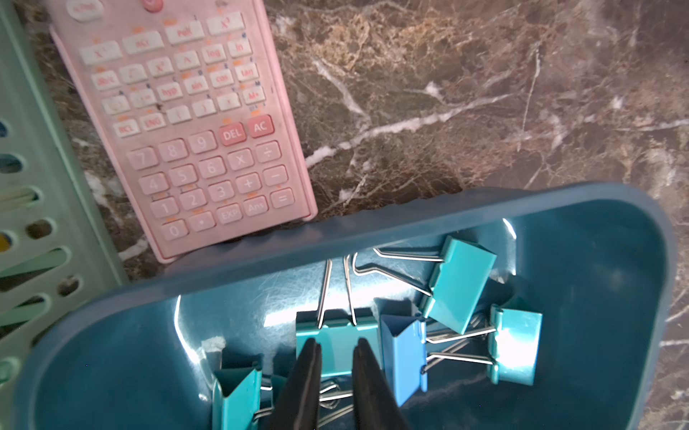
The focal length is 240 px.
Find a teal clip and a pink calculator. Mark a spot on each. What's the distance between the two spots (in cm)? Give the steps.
Teal clip: pixel (336, 335), depth ≈ 14.9 cm
Pink calculator: pixel (186, 122), depth ≈ 10.2 cm
Gap across the image ≈ 12.4 cm
Depth gap = 14.9 − 10.2 = 4.7 cm
Total distance = √(gap across the image² + depth gap²) = √(12.4² + 4.7²) = 13.3 cm
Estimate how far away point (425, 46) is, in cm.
12.4
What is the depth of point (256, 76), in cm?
10.2
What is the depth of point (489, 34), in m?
0.13
